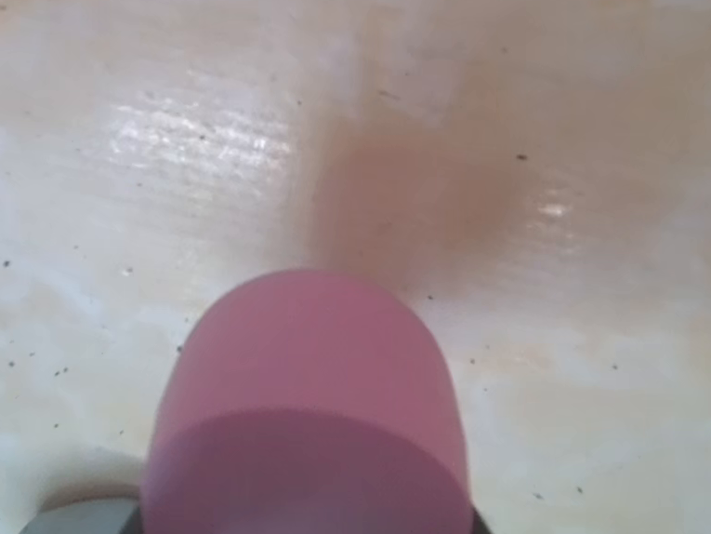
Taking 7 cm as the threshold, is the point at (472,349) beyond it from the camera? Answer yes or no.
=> Yes.
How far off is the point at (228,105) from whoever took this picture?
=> 10.5 cm.
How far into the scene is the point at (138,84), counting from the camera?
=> 10.4 cm.
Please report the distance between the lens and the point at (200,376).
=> 8.4 cm.
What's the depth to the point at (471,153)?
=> 10.5 cm.
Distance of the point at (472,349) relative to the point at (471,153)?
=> 4.0 cm.
